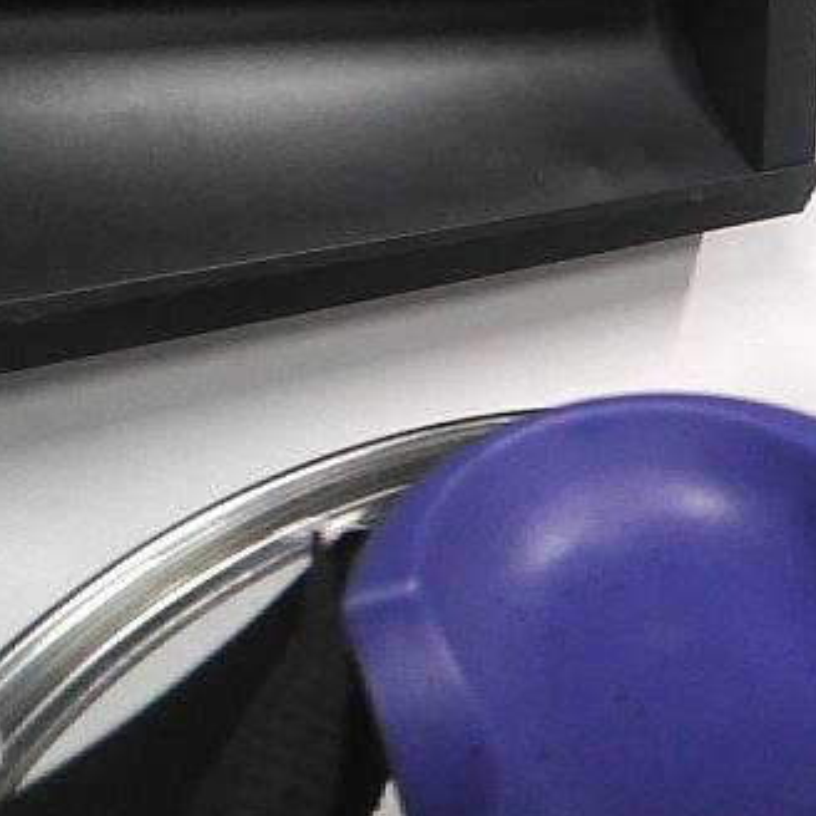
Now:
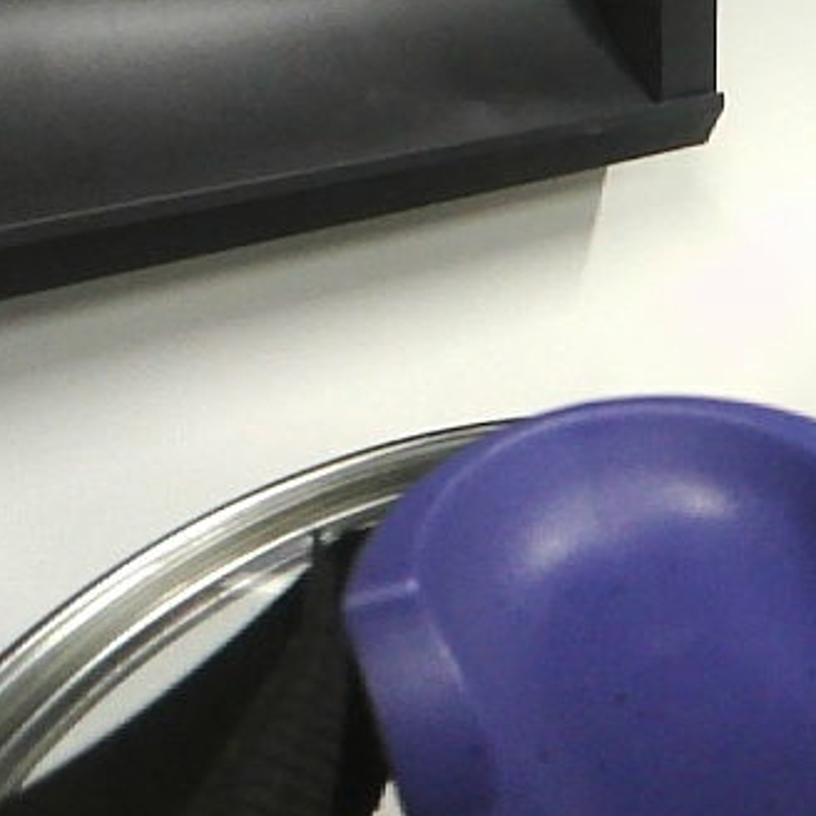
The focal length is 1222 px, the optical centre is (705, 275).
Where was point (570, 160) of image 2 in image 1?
[672, 225]
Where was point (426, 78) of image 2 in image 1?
[540, 144]
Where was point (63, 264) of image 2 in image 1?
[199, 315]
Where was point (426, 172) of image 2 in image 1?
[537, 236]
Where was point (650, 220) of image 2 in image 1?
[743, 285]
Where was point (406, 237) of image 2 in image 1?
[510, 296]
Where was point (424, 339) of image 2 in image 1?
[521, 396]
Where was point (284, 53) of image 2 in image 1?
[410, 119]
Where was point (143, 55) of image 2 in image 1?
[281, 119]
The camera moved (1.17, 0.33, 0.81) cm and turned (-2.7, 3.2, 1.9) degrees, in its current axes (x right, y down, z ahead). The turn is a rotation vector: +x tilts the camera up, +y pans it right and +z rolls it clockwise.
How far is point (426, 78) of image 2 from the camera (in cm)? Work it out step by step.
In image 1: (540, 144)
Lens distortion: small
With the camera's turn undone = (540, 144) rotated by (2.7, -3.2, -1.9) degrees = (463, 91)
Parallax in x = 463 - 426 = 37 px
Pixels from centre = 463 - 705 = -242 px
Depth = (focal length * move right - pixels from centre * move ahead) / parallax = (1222 * 1.17 - (-242) * 0.81) / 37 = (1429.74 - (-196.02)) / 37 = 1625.76 / 37 = 43.9 cm
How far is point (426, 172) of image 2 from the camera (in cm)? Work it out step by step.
In image 1: (537, 236)
Lens distortion: small
With the camera's turn undone = (537, 236) rotated by (2.7, -3.2, -1.9) degrees = (464, 184)
Parallax in x = 464 - 426 = 38 px
Pixels from centre = 464 - 705 = -241 px
Depth = (focal length * move right - pixels from centre * move ahead) / parallax = (1222 * 1.17 - (-241) * 0.81) / 38 = (1429.74 - (-195.21)) / 38 = 1624.95 / 38 = 42.8 cm
